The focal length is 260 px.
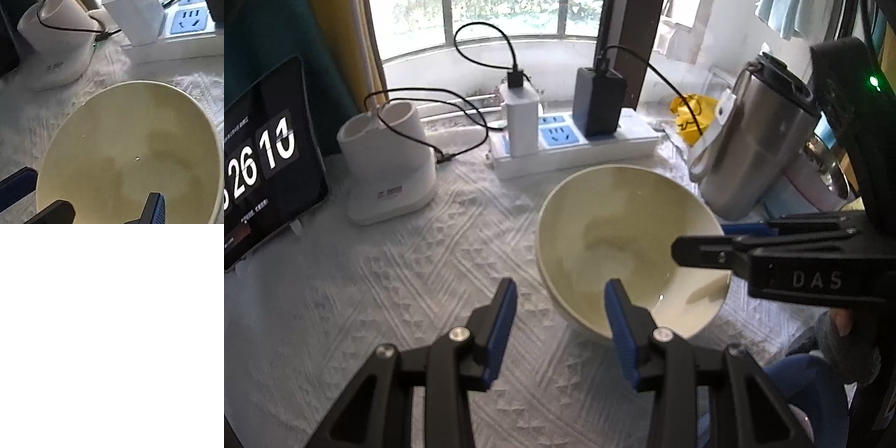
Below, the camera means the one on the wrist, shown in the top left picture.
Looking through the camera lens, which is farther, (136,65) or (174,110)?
(136,65)

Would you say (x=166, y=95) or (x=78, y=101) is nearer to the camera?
(x=166, y=95)

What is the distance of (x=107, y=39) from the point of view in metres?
0.308

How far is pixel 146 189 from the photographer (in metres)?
0.173

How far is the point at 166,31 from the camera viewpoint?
8.77 inches

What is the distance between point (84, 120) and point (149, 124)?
4.4 cm

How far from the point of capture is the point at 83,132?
17.6 centimetres

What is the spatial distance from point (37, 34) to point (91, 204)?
219 mm

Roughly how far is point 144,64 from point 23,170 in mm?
149

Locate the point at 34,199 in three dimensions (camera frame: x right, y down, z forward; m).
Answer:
(-0.085, 0.086, 0.253)

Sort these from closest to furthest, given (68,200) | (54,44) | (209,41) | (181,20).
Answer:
(68,200)
(209,41)
(181,20)
(54,44)

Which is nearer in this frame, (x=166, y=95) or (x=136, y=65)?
(x=166, y=95)

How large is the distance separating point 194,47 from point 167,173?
0.111 meters

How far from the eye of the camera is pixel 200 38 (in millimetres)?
200

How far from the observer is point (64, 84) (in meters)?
0.309

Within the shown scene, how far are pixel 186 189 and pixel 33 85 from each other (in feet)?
0.841

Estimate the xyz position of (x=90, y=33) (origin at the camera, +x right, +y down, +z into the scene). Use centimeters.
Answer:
(-3.0, -9.5, 31.0)

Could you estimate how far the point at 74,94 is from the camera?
0.290m

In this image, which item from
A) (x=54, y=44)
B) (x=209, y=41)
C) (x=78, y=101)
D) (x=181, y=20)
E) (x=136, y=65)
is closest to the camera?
(x=209, y=41)

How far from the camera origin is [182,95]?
0.133 m

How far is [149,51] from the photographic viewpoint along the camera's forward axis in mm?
235

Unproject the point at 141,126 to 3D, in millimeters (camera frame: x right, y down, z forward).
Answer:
(19, 9, 169)
